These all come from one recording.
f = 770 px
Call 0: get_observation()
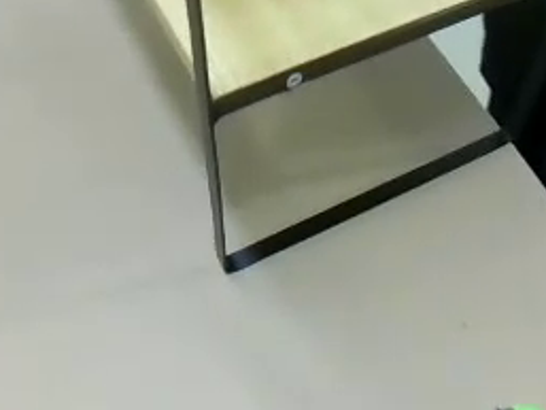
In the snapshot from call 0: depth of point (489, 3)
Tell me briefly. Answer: Close to 316 mm.
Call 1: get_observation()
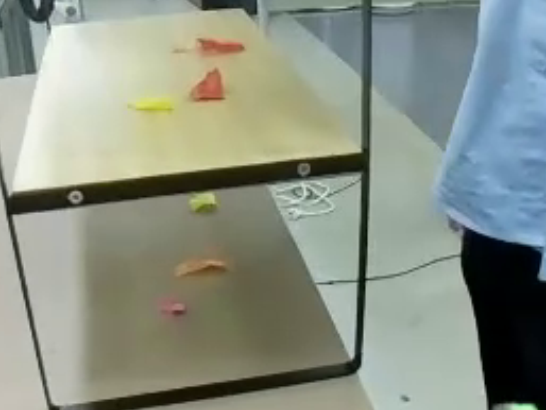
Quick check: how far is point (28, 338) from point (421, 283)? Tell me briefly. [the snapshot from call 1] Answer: I get 1628 mm.
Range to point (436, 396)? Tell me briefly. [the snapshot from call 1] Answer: Roughly 1684 mm from the viewpoint.
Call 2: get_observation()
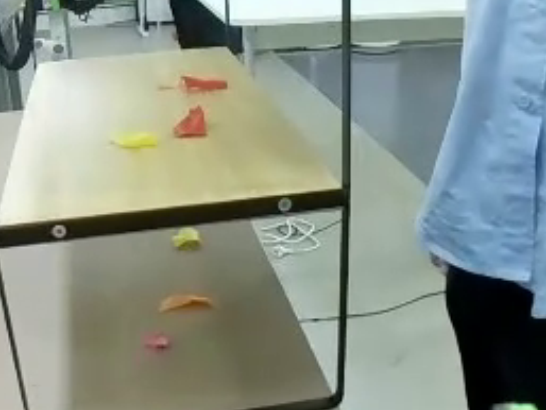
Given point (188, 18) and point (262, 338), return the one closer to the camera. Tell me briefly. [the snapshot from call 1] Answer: The closer one is point (262, 338).
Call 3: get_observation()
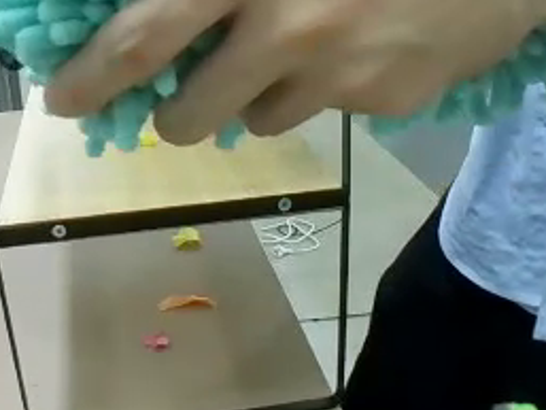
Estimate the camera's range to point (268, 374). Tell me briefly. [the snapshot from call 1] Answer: Looks like 497 mm.
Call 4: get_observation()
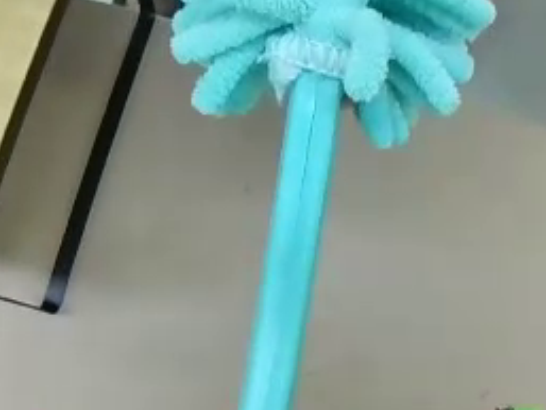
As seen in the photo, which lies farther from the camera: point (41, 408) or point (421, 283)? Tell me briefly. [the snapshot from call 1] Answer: The farther one is point (421, 283).
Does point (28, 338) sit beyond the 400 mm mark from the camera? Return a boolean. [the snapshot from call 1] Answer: true
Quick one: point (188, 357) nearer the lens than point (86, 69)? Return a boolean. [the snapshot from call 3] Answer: false
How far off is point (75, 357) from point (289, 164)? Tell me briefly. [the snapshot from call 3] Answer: ~239 mm
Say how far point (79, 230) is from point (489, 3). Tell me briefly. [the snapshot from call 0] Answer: They're about 274 mm apart.
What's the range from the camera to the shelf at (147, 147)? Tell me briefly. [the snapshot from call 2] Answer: About 504 mm.
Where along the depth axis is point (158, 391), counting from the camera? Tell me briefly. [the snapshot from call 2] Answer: About 525 mm.
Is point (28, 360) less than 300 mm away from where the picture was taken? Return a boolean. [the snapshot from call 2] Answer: false
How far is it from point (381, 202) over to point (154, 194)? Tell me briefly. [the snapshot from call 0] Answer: Straight line: 137 mm.
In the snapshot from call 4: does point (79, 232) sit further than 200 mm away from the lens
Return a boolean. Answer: true
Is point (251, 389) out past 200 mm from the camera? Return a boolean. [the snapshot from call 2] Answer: true
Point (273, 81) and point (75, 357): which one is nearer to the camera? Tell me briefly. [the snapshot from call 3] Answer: Point (273, 81).
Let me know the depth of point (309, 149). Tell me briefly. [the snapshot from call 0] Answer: I'd say 473 mm.
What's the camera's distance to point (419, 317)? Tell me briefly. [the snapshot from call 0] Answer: 414 mm or so.
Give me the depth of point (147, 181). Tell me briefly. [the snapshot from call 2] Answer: Maybe 452 mm.
